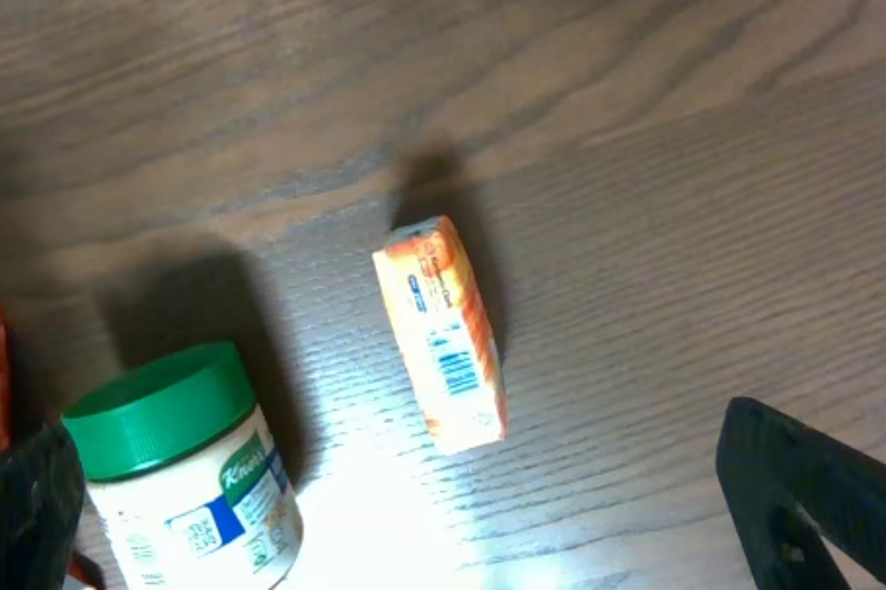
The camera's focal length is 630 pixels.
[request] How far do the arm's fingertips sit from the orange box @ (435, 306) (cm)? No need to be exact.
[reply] 11 cm.
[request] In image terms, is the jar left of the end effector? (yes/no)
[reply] Yes.
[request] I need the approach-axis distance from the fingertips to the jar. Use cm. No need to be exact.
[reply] 8 cm.
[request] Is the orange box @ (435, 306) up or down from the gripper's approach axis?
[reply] Down.
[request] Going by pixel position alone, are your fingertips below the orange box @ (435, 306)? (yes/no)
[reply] Yes.
